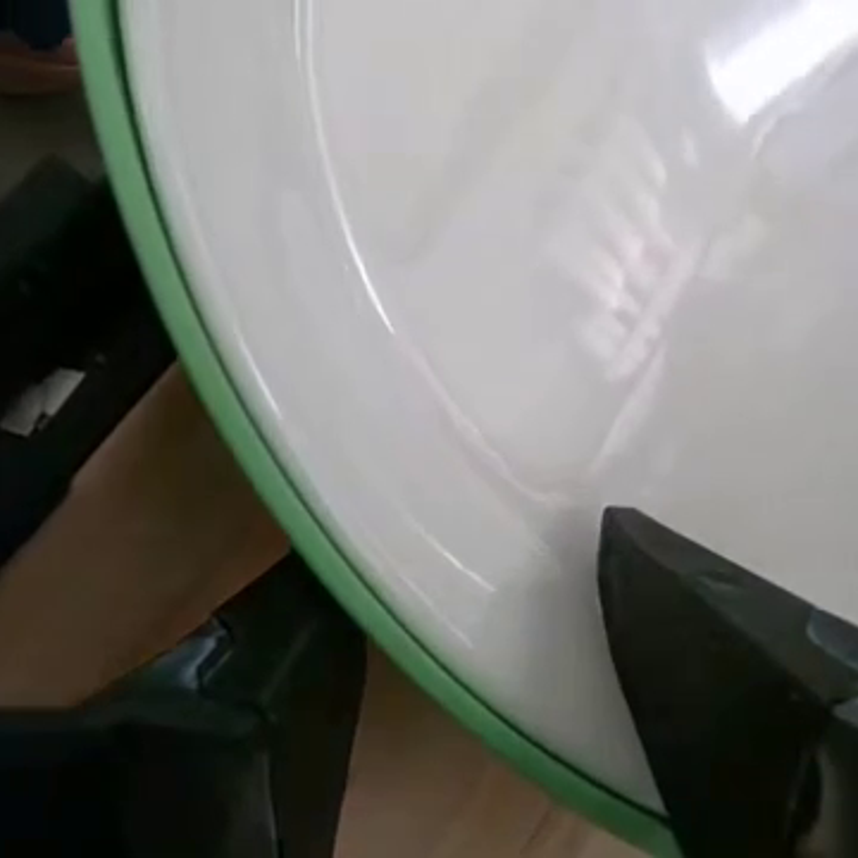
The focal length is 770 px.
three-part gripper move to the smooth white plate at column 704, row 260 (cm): right 3.8; up 3.8; forward 2.9
